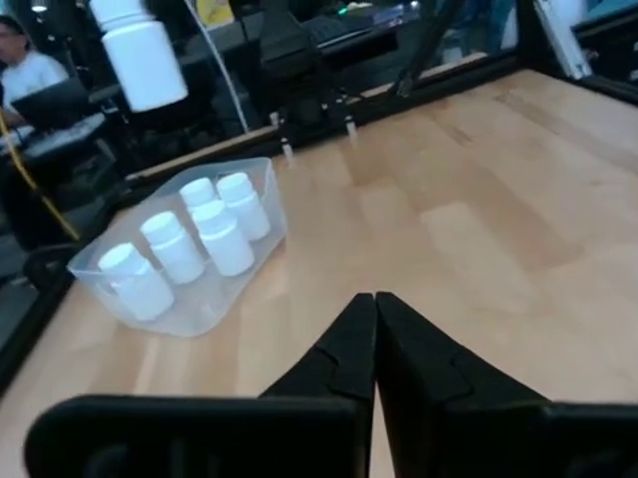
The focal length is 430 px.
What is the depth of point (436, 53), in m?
0.773
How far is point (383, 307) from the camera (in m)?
0.098
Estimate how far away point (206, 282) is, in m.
0.375
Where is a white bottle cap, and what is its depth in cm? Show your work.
Pixel: (162, 227)
Edges: (145, 234), (178, 221)
Size in the image = √((178 − 145)² + (234 − 221)²) = 35 px
Actual size ≈ 3.4 cm
Distance from the camera = focal length × actual size ÷ size in the image = 430 × 3.4 ÷ 35 = 41.8 cm
